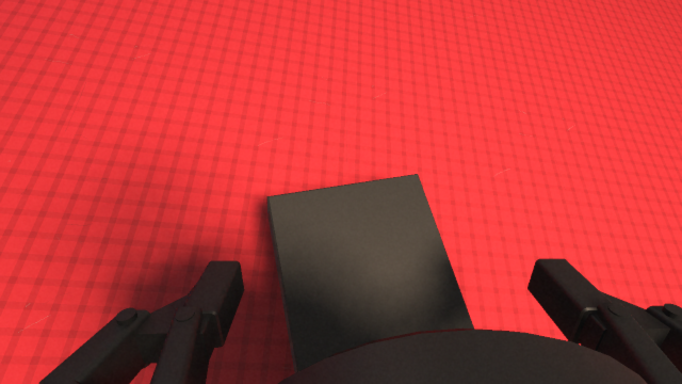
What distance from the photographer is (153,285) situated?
0.151m

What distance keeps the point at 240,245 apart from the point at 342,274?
2.34 inches

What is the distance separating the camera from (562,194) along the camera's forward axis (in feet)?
0.721

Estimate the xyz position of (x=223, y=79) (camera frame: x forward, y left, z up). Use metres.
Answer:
(0.205, 0.076, 0.072)

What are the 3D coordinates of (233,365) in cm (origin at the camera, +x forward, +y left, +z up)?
(14.4, 4.8, -7.8)

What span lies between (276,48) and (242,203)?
4.64 inches

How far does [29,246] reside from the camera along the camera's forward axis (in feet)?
0.484

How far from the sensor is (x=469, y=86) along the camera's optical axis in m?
0.245

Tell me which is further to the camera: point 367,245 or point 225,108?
point 225,108

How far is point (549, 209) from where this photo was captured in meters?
0.213

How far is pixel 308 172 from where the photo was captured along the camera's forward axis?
0.623ft

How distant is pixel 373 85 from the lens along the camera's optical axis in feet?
0.745

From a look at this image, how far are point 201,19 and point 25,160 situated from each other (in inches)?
5.33

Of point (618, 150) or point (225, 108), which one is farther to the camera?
point (618, 150)

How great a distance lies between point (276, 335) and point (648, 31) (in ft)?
1.486

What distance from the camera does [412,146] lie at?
0.212m

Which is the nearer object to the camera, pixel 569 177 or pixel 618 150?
pixel 569 177
